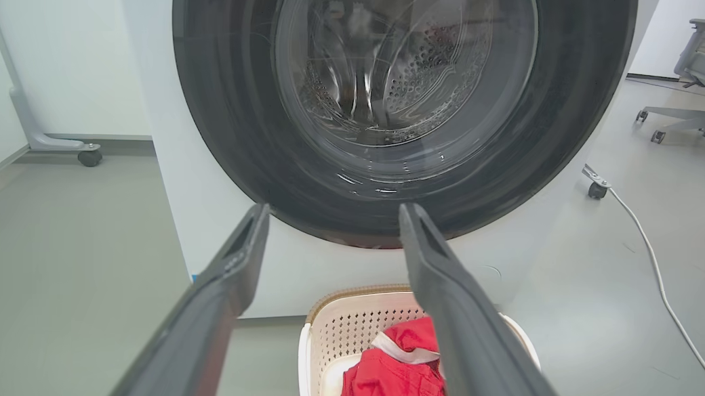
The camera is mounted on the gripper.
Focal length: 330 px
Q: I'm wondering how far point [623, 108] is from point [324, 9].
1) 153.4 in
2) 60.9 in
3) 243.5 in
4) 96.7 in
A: 4
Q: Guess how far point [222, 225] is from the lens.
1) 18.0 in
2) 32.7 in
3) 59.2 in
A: 1
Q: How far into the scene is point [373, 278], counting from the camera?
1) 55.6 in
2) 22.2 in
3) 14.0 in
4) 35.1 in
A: 2
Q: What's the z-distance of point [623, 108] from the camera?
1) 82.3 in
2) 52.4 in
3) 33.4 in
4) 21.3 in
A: 1
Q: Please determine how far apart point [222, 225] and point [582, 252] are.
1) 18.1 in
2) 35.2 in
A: 2
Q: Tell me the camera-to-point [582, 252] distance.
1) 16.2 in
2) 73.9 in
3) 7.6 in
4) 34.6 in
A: 4
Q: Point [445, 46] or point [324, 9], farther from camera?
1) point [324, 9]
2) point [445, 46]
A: 2
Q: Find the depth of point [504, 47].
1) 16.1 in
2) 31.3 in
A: 1
